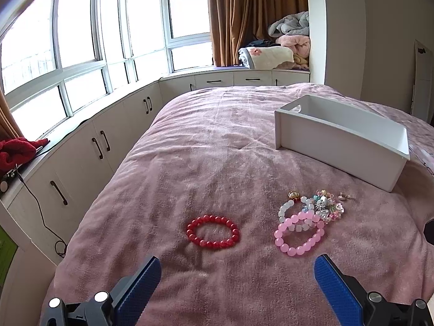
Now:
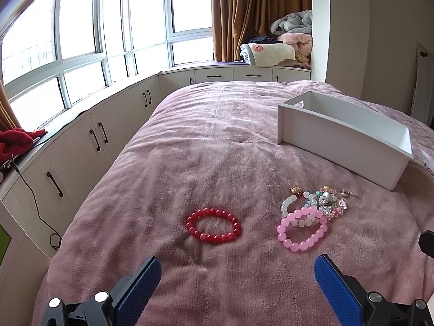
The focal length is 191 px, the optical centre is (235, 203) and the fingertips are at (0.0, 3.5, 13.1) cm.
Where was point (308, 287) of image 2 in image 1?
[305, 291]
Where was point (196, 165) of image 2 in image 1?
[196, 173]
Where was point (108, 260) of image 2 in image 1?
[113, 266]
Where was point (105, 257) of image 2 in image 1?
[110, 263]
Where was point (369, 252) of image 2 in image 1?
[367, 254]
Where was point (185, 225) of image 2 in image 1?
[185, 232]
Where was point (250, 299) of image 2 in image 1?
[247, 302]
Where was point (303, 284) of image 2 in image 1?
[300, 287]
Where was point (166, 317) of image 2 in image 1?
[168, 320]
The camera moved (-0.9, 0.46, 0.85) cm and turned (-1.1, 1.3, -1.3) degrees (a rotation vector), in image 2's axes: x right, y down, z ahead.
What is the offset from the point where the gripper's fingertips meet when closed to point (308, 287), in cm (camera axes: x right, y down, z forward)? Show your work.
In image 1: (305, 291)
Lens distortion: too large to triangulate
Estimated depth ≈ 19.9 cm
Right of the camera ≈ 8.6 cm
Down from the camera ≈ 9.9 cm
Offset = (right, down, depth) - fingertips = (8.6, 9.9, 19.9) - (0.0, 3.5, 13.1) = (8.6, 6.4, 6.8) cm
Between the fingers? no
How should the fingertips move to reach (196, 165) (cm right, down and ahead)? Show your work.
In image 1: (196, 173)
Lens distortion: small
With the camera's turn undone = (196, 173) rotated by (1.1, -1.3, 1.3) degrees = (192, 168)
Parallax in x = 192 - 196 = -4 px, too small to triangulate
Estimated depth ≈ 35.1 cm
Right of the camera ≈ -7.5 cm
Down from the camera ≈ -7.2 cm
Offset = (right, down, depth) - fingertips = (-7.5, -7.2, 35.1) - (0.0, 3.5, 13.1) = (-7.5, -10.7, 22.0) cm
Between the fingers? no
